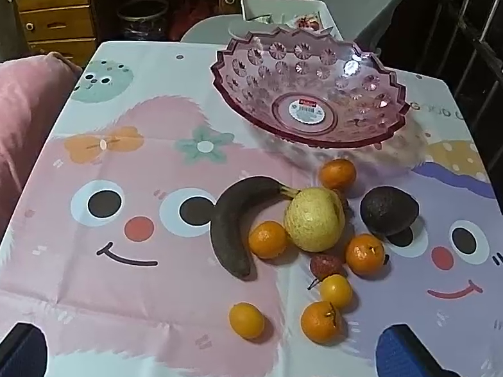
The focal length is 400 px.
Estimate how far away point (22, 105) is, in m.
0.76
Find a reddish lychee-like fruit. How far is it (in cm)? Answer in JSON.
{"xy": [326, 265], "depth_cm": 38.7}
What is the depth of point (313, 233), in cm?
37.6
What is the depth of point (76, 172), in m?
0.49
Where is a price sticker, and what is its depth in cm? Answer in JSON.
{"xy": [306, 111], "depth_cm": 55.2}
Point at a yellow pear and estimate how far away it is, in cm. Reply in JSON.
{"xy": [315, 218], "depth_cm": 37.4}
